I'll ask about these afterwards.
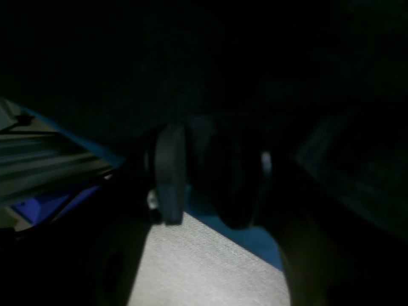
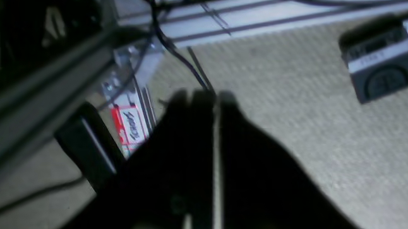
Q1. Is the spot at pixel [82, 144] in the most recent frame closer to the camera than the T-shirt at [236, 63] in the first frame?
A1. no

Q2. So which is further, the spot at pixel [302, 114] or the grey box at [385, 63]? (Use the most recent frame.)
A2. the spot at pixel [302, 114]

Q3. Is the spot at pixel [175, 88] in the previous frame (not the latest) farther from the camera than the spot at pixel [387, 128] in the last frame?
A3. no

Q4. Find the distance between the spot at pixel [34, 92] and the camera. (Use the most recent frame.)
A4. 35.3 cm

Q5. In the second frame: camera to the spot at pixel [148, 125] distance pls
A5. 67.7 cm

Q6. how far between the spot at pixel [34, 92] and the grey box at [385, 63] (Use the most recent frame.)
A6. 55.1 cm

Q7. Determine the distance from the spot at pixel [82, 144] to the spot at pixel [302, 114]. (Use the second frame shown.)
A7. 44.6 cm

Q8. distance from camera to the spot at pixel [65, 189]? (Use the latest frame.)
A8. 89.6 cm

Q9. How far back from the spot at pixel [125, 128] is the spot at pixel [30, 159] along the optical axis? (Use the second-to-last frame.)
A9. 13.1 cm

